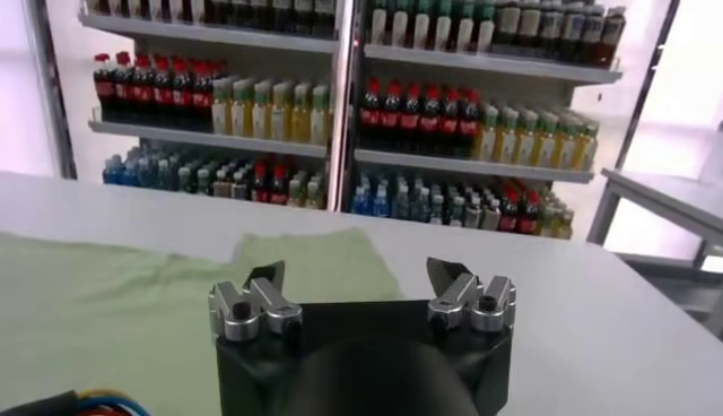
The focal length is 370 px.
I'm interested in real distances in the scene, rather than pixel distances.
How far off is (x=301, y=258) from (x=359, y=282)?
0.079 m

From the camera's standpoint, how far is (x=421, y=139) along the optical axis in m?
1.333

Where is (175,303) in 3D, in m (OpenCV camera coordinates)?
(-0.176, 0.087, 0.340)

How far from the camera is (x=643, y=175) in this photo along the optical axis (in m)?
1.071

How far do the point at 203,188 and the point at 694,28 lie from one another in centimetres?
213.2

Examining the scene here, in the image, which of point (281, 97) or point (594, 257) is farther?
point (281, 97)

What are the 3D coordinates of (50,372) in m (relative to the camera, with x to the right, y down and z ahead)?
(-0.223, 0.115, 0.260)

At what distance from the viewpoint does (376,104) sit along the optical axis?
1297 mm

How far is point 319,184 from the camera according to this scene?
1395 millimetres

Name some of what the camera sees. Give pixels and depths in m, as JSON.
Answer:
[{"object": "shirt", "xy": [113, 300], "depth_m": 0.333}]

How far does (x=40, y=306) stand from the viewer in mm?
315

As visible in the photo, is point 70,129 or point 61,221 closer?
point 61,221

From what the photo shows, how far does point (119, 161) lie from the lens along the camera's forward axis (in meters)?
1.397

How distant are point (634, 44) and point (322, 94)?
1.268m

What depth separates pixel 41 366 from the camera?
263 millimetres

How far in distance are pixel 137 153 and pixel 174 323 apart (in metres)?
1.424

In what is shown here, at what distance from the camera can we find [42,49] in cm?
172.9

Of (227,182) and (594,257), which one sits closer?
(594,257)
